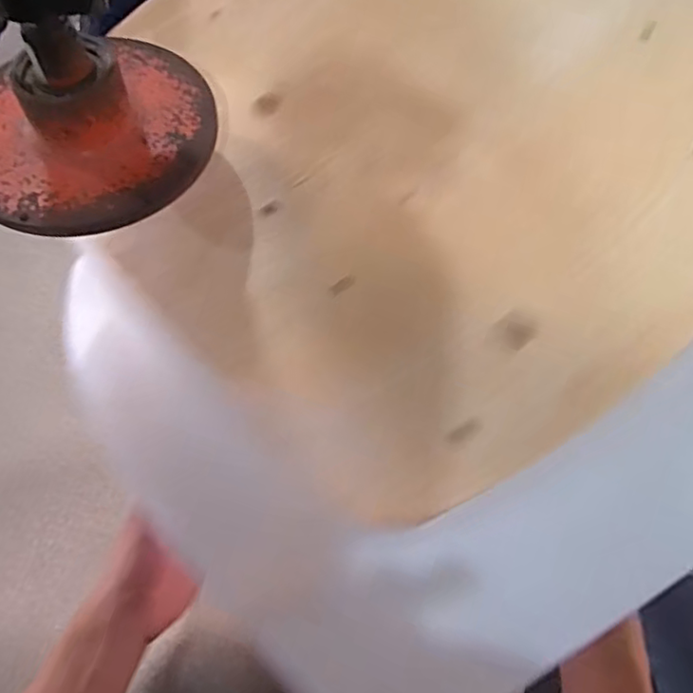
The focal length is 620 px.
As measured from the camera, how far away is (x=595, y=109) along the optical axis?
0.367 m

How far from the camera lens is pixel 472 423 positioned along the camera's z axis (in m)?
0.324

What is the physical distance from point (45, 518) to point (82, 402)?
283 millimetres

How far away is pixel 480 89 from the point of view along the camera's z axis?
37.7 centimetres

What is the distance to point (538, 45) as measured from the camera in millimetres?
385

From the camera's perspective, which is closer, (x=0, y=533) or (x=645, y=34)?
(x=645, y=34)

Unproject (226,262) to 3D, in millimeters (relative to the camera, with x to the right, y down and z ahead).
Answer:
(-73, -52, 372)

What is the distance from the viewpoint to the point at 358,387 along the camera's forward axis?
1.110 ft

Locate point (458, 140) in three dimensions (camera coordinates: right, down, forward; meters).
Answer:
(0.069, -0.128, 0.368)

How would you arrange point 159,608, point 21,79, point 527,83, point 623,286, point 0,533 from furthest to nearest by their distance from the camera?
point 0,533
point 159,608
point 527,83
point 623,286
point 21,79

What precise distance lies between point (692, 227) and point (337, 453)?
0.762ft

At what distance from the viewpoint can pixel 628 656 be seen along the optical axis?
49.9 cm

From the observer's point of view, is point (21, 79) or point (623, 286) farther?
point (623, 286)

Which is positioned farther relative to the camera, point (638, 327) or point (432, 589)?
point (432, 589)

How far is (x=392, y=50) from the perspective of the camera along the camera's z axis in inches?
15.64

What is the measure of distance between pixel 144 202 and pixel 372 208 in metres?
0.131

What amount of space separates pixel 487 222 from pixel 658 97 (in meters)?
0.141

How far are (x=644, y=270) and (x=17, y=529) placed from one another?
61.0 centimetres

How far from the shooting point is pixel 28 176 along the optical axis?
31.3cm

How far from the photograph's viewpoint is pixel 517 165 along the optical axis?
1.176ft

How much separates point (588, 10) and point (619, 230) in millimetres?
167

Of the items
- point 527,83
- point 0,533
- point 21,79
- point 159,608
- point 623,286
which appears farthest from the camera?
point 0,533

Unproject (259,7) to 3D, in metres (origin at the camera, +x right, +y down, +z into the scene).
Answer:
(-0.064, -0.251, 0.424)
